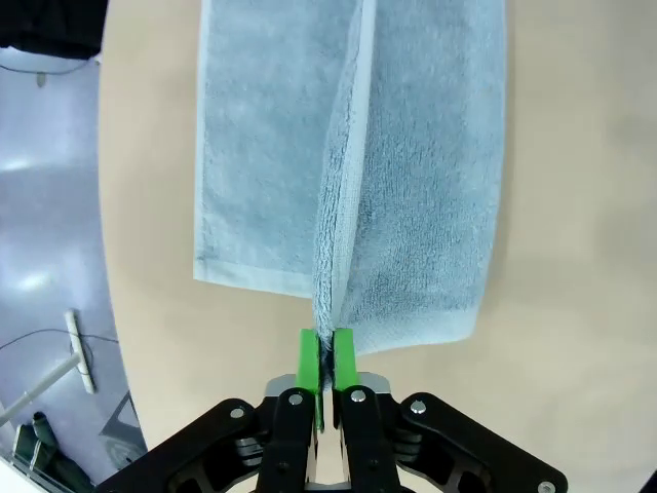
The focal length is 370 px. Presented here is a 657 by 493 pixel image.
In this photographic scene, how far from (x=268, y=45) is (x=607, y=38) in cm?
22.6

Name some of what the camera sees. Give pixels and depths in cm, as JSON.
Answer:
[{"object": "blue towel", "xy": [411, 196], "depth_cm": 21.1}]

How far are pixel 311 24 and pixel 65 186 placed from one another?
1.613m

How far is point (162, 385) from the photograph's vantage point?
31.4cm

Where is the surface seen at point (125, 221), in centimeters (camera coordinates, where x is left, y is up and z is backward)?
(16.2, 2.5, -26.8)

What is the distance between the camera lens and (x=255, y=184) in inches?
9.39

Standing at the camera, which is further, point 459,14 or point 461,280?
point 461,280

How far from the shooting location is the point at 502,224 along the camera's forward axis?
0.217 metres

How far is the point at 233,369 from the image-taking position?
11.40 inches

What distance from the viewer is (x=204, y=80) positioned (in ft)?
0.734

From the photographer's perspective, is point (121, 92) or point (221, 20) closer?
point (221, 20)

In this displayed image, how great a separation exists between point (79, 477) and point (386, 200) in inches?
118.64

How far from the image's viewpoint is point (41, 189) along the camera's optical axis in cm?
136.9

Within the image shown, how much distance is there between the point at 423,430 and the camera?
94 millimetres

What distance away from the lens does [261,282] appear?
0.853 feet

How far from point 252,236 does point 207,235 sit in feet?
0.113

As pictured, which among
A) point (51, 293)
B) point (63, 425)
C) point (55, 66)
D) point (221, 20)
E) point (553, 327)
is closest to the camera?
point (221, 20)

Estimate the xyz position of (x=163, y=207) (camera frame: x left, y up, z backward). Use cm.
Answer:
(12.2, 3.3, -25.8)
